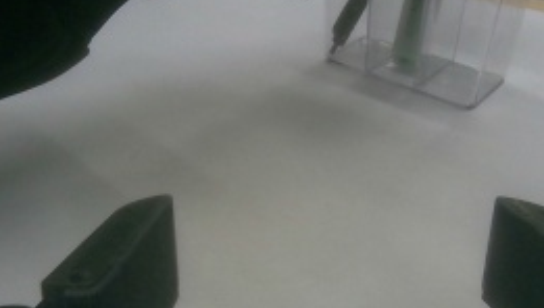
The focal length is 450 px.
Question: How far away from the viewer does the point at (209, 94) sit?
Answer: 34.1 centimeters.

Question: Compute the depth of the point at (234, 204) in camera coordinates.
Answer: 24.3 centimeters.

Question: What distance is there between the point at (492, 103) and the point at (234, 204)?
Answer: 19.3 centimeters.

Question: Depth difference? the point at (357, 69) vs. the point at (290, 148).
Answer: 7.4 centimeters.

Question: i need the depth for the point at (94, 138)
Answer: 30.4 centimeters.

